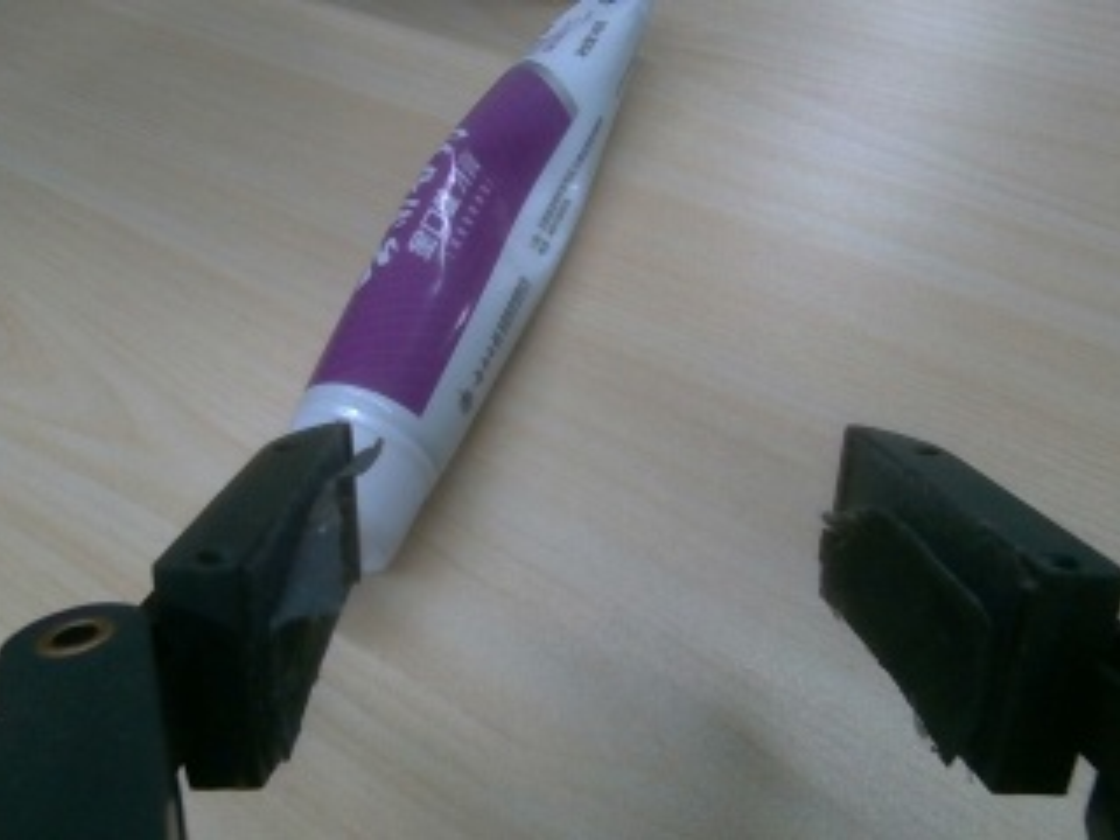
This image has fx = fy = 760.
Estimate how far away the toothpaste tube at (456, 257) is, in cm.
16.4
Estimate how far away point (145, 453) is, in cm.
16.7
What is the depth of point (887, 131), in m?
0.215
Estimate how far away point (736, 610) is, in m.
0.140
